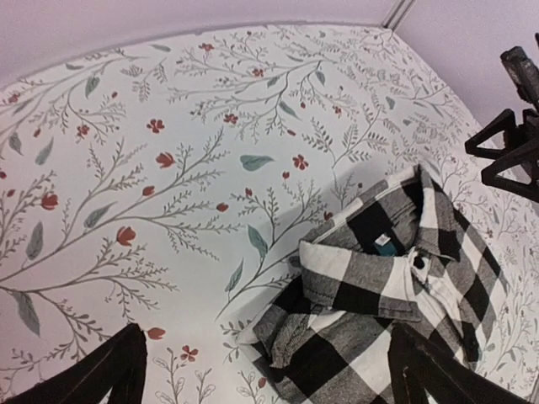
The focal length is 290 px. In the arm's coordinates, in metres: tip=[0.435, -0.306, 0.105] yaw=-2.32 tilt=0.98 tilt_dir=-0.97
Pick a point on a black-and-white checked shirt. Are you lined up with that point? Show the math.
Black-and-white checked shirt: pixel (399, 257)
Where the gripper would land if lowered straight down: (220, 340)
Gap right in the picture: about 0.139 m
Gap up in the picture: about 0.062 m
Picture right, in the arm's axes = (cos(yaw), sin(yaw)) = (cos(-2.32), sin(-2.32)) = (-0.681, -0.732)
Picture up, in the arm's axes = (-sin(yaw), cos(yaw)) = (0.732, -0.681)
Move = gap right * picture right + gap up * picture up = 0.139 * (-0.681, -0.732) + 0.062 * (0.732, -0.681) = (-0.049, -0.144) m
Target = tip + move = (0.435, -0.306) + (-0.049, -0.144) = (0.386, -0.450) m
Distance to move = sqrt((-0.049)^2 + (-0.144)^2) = 0.152 m
Lined up (within 0.02 m)? 0.152 >= 0.02, so no
